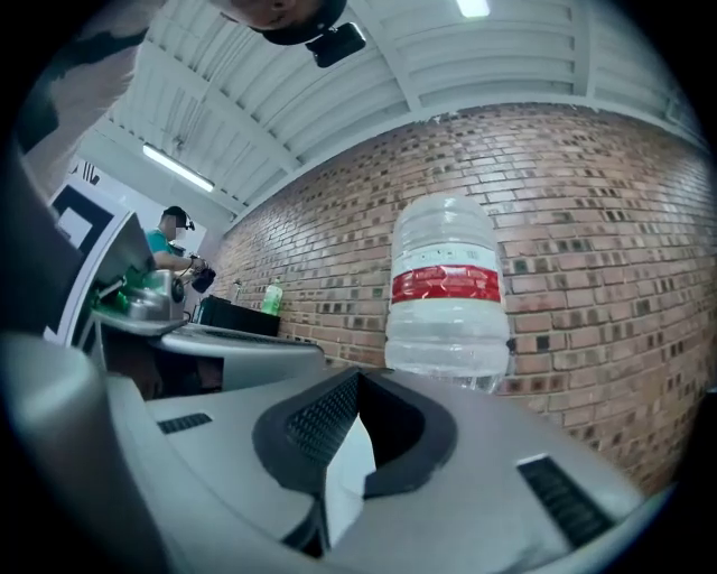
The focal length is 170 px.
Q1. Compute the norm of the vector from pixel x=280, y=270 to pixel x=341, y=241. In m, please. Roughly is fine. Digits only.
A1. 0.50

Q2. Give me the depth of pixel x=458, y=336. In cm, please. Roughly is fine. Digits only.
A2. 22

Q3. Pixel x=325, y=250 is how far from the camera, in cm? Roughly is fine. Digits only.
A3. 89

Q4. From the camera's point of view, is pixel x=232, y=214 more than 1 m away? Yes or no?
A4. Yes.

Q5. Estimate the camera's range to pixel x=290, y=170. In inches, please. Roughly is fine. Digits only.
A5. 67

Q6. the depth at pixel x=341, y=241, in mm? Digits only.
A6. 849

